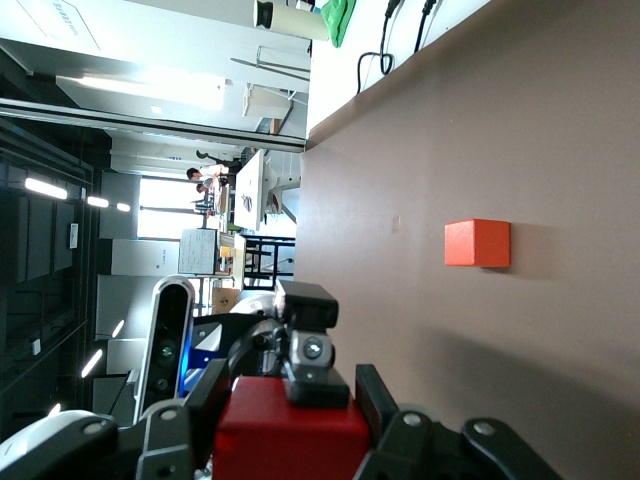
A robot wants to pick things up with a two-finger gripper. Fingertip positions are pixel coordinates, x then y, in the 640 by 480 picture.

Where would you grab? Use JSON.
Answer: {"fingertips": [[461, 267], [508, 219]]}

